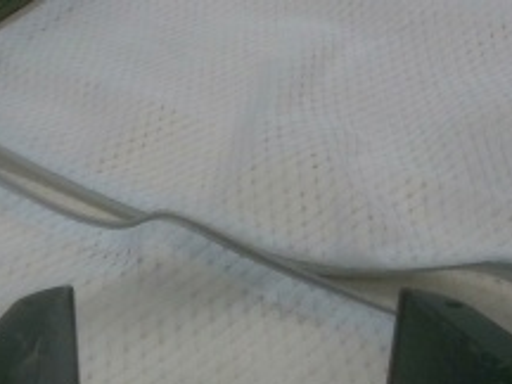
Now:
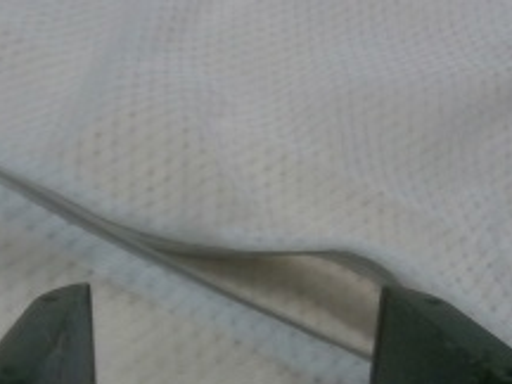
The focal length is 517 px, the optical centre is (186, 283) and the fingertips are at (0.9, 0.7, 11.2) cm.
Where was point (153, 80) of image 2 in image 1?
[294, 130]
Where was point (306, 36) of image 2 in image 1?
[429, 73]
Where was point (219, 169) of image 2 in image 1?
[366, 200]
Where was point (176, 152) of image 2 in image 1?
[324, 189]
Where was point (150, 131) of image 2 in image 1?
[299, 173]
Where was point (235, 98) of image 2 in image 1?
[369, 136]
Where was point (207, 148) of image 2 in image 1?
[352, 182]
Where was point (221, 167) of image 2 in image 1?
[367, 198]
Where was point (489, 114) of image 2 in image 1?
out of view
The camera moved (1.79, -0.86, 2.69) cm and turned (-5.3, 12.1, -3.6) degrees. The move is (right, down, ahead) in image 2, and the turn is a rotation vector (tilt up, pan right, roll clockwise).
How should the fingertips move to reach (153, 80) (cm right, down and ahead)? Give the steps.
In image 1: (294, 130)
Lens distortion: small
Corrected for the turn = (294, 130) rotated by (5.3, -12.1, 3.6) degrees = (196, 84)
Shift in x = 196 - 153 = 43 px
Pixels from centre = 196 - 186 = 10 px
Depth = (focal length · move right - pixels from centre · move ahead) / shift = (517 · 1.79 - 10 · 2.69) / 43 = (925.43 - 26.9) / 43 = 898.53 / 43 = 20.9 cm
Right of the camera = (x - centre x) · depth / focal length = (153 - 186) · 20.9 / 517 = -1.3 cm
Down from the camera = (y - centre y) · depth / focal length = (80 - 283) · 20.9 / 517 = -8.2 cm
Offset = (right, down, depth) - fingertips = (-1.3, -8.2, 20.9) - (0.9, 0.7, 11.2) = (-2.2, -8.9, 9.7) cm
If I closed now, would that point be between the fingertips? no
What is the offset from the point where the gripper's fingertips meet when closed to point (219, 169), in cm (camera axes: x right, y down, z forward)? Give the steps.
In image 1: (366, 200)
Lens distortion: small
Corrected for the turn = (366, 200) rotated by (5.3, -12.1, 3.6) degrees = (259, 163)
Shift in x = 259 - 219 = 40 px
Pixels from centre = 259 - 186 = 73 px
Depth = (focal length · move right - pixels from centre · move ahead) / shift = (517 · 1.79 - 73 · 2.69) / 40 = (925.43 - 196.37) / 40 = 729.06 / 40 = 18.2 cm
Right of the camera = (x - centre x) · depth / focal length = (219 - 186) · 18.2 / 517 = 1.2 cm
Down from the camera = (y - centre y) · depth / focal length = (169 - 283) · 18.2 / 517 = -4.0 cm
Offset = (right, down, depth) - fingertips = (1.2, -4.0, 18.2) - (0.9, 0.7, 11.2) = (0.3, -4.7, 7.0) cm
If I closed now, would that point be between the fingertips? no
